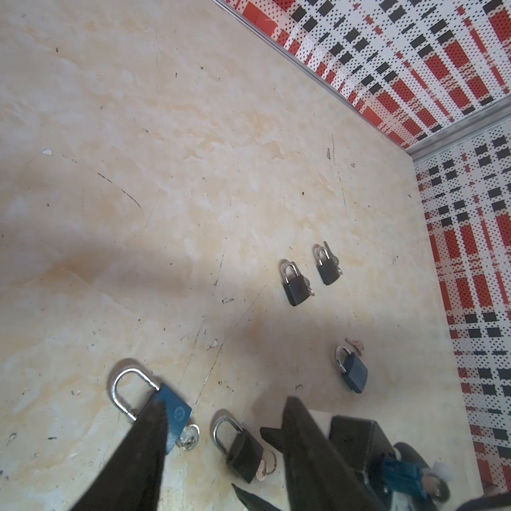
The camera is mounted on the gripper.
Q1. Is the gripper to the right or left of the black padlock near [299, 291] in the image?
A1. left

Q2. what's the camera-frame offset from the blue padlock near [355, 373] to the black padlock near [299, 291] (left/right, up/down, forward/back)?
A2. left by 0.081 m, up by 0.105 m, back by 0.019 m

